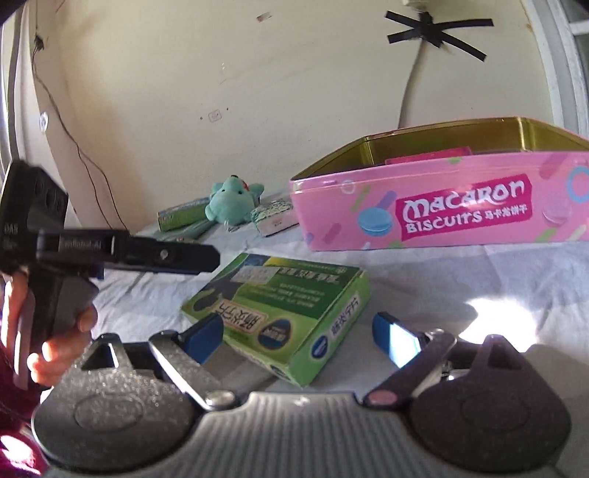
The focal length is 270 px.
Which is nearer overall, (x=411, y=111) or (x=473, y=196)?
(x=473, y=196)

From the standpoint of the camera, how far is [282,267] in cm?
17.9

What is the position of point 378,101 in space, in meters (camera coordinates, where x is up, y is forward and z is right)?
(0.293, 0.455, 0.149)

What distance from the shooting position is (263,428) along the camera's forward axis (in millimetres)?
47

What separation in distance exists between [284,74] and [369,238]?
438 millimetres

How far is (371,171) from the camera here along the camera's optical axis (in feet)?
0.633

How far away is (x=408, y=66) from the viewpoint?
399 millimetres

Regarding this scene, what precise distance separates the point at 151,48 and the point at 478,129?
769 mm

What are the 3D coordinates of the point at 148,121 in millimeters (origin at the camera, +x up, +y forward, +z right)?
(360, 603, -417)

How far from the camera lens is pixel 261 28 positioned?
422 millimetres

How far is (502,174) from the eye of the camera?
0.480 feet

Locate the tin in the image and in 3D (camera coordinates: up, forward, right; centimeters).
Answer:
(460, 210), at (3.2, 17.6, 11.7)

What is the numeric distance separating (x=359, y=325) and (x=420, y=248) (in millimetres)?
90

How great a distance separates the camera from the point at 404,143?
43.3 cm

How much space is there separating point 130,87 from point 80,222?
1.526 ft

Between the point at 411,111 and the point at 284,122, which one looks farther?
the point at 284,122

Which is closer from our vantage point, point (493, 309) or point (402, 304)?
point (493, 309)

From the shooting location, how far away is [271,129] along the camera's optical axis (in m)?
0.544
